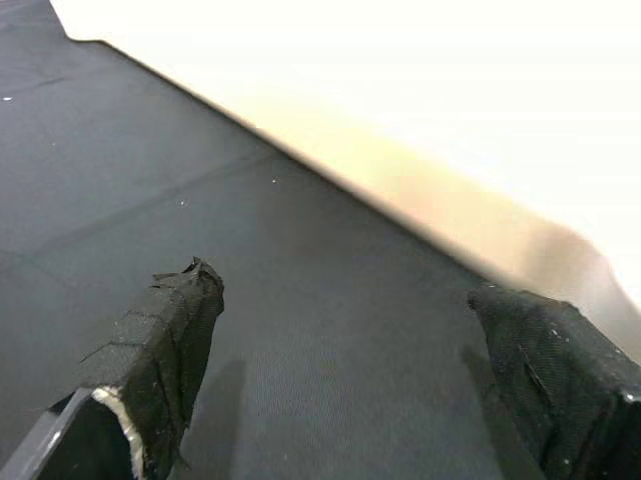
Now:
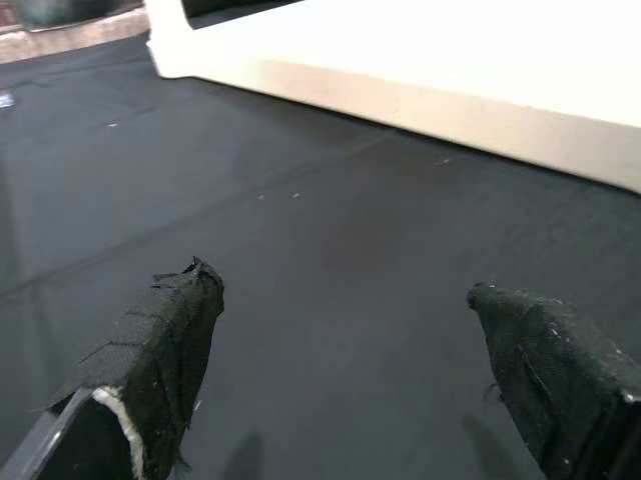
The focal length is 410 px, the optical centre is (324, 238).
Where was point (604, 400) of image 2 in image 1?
on the gripper
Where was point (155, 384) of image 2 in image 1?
on the gripper
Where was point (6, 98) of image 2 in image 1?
out of view
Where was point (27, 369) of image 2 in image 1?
out of view
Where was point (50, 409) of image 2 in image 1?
on the gripper
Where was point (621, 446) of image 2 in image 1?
on the gripper
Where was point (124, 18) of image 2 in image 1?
out of view
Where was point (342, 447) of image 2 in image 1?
out of view
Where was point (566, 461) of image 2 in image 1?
on the gripper
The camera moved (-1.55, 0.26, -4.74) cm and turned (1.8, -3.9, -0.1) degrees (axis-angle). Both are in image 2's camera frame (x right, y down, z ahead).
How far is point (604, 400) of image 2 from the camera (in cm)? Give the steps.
Same point in image 1: it moves with the camera, so can't triangulate
Estimated depth: about 6.1 cm
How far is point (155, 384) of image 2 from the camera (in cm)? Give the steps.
Same point in image 1: it moves with the camera, so can't triangulate
Estimated depth: about 6.8 cm
